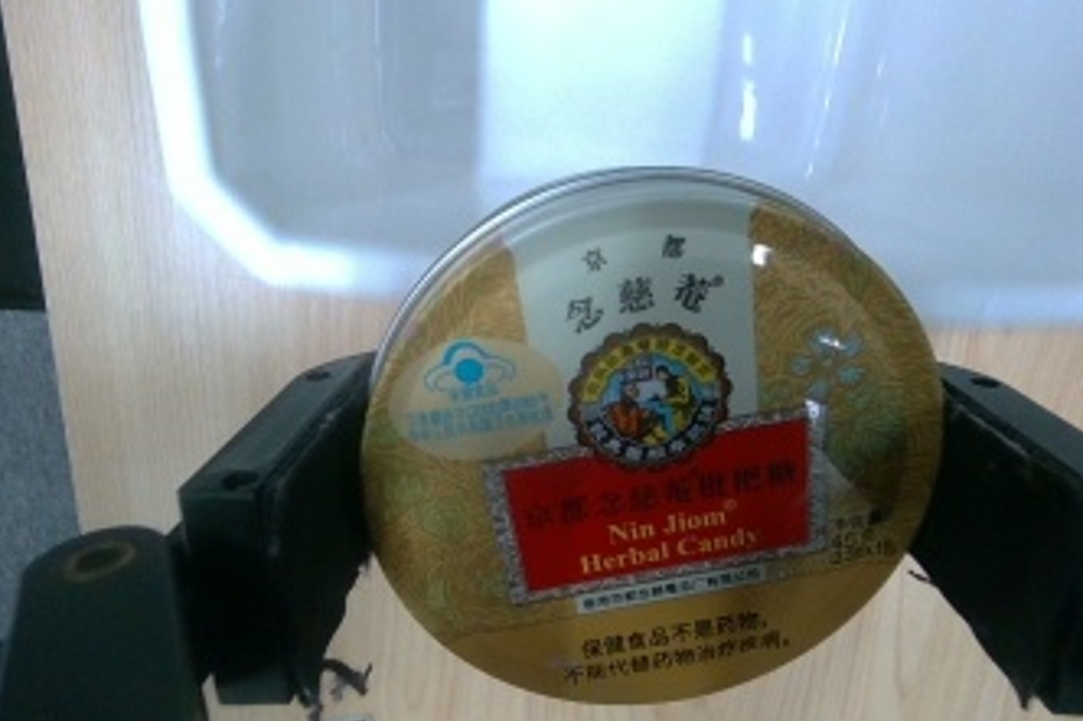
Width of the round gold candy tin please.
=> Roughly 0.066 m
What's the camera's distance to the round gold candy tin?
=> Roughly 0.080 m
